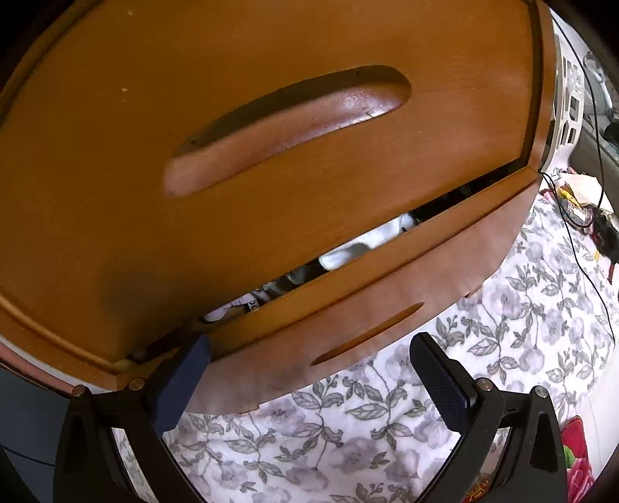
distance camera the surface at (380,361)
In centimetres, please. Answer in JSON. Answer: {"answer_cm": 30}
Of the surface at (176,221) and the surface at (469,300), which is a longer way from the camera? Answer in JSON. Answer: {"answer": "surface at (469,300)"}
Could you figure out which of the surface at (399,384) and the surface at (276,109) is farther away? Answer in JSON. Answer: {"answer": "surface at (399,384)"}
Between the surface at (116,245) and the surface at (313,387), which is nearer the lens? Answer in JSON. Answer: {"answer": "surface at (116,245)"}
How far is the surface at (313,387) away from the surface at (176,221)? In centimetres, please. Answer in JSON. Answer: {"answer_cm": 30}
